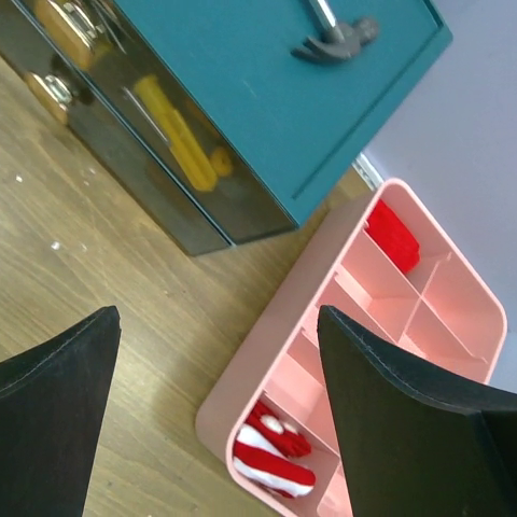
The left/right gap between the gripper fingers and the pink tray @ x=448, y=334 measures 0.24 m right.
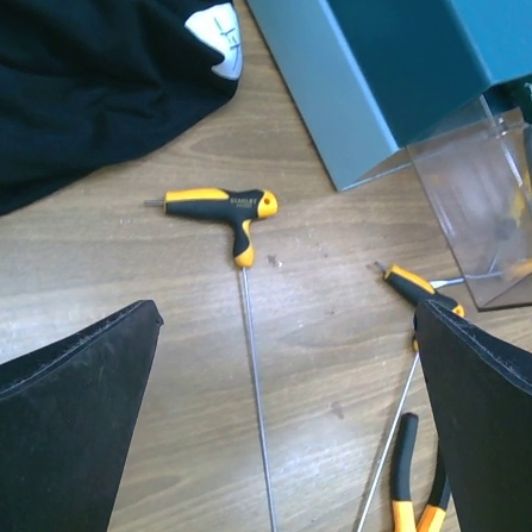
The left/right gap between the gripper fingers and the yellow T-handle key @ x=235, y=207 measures 0.04 m left.
